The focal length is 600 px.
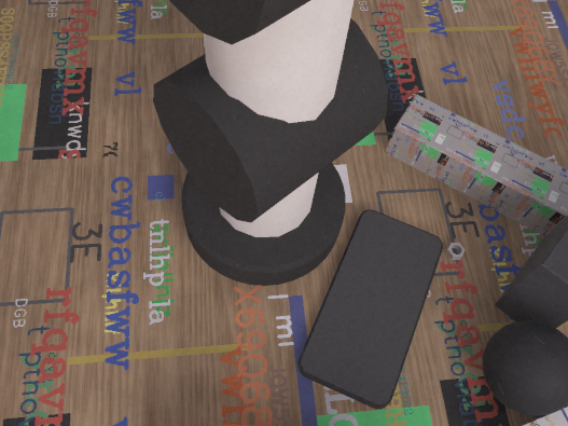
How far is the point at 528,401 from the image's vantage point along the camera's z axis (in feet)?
1.33

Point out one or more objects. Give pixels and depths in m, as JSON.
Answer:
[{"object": "phone", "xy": [372, 310], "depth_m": 0.471}, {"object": "box", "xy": [488, 166], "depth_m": 0.504}, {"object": "ball", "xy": [531, 368], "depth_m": 0.401}]

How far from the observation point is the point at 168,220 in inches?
19.87

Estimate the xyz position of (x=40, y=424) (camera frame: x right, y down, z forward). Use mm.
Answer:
(-173, 150, 424)

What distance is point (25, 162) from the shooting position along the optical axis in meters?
0.52

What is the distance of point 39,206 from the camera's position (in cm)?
50.3

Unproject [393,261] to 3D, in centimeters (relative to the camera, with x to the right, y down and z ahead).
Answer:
(9.0, 4.0, 49.2)

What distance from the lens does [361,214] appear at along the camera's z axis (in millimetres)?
512

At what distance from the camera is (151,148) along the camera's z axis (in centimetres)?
53.7

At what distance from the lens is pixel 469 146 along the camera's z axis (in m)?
0.51

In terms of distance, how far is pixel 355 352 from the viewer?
45.4 cm
